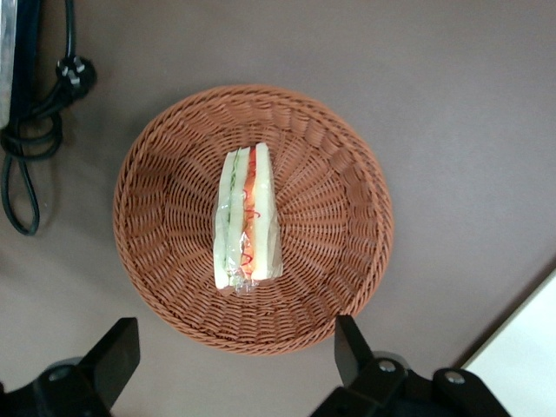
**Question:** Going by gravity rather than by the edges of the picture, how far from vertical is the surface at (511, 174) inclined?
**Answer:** Approximately 90 degrees.

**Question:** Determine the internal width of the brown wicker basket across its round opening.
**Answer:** Approximately 10.9 inches.

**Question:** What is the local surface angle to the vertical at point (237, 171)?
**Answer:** Approximately 37 degrees.

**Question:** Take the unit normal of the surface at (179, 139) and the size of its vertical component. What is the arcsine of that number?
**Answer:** Approximately 32 degrees.

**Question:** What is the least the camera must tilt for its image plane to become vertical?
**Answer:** Approximately 76 degrees.

